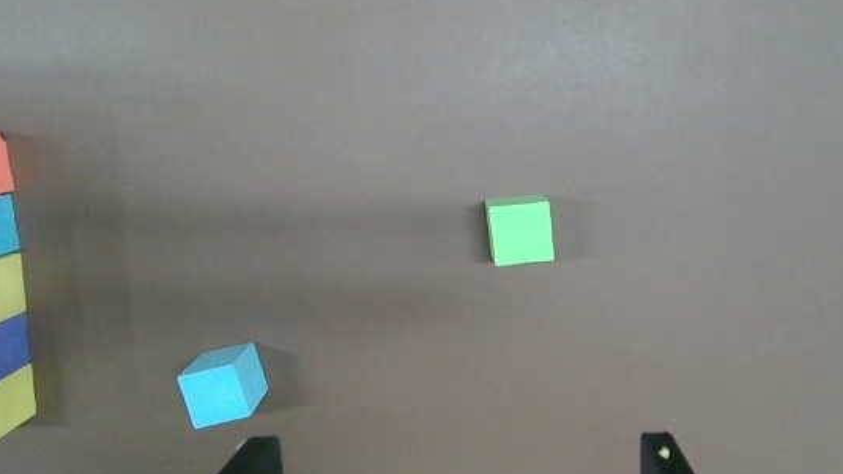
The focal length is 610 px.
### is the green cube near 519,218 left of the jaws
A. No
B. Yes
A.

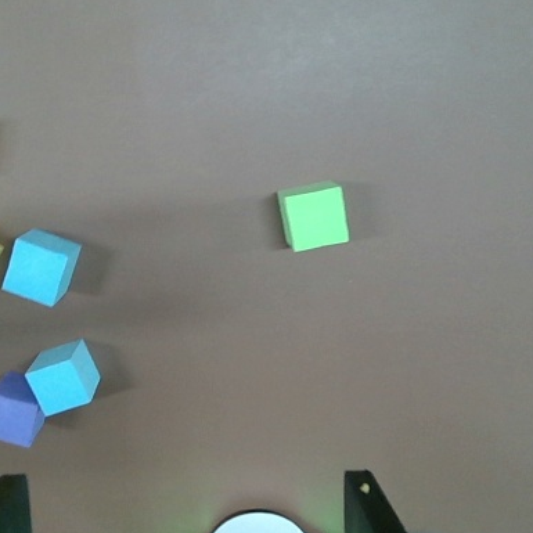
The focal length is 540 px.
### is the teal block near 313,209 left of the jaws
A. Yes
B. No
B.

